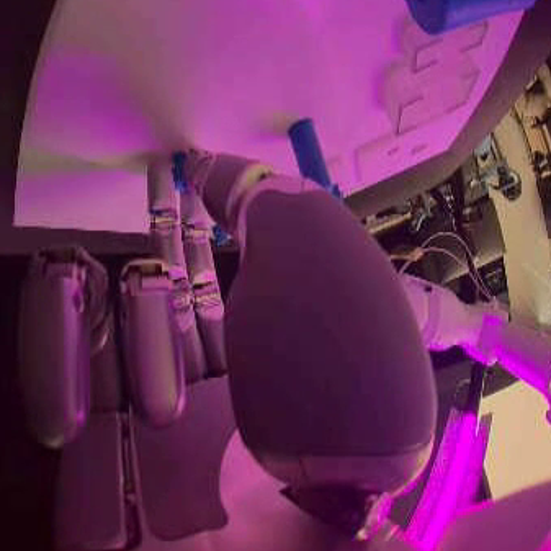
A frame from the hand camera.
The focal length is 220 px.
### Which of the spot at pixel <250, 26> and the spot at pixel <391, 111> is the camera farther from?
That would be the spot at pixel <391, 111>.

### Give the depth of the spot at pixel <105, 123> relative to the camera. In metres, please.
Close to 0.072 m.

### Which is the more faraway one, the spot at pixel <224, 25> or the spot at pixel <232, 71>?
Probably the spot at pixel <232, 71>.

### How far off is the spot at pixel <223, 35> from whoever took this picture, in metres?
It's about 0.063 m away.

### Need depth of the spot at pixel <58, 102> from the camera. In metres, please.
It's about 0.048 m away.

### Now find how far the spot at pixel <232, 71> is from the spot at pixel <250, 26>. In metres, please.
0.020 m

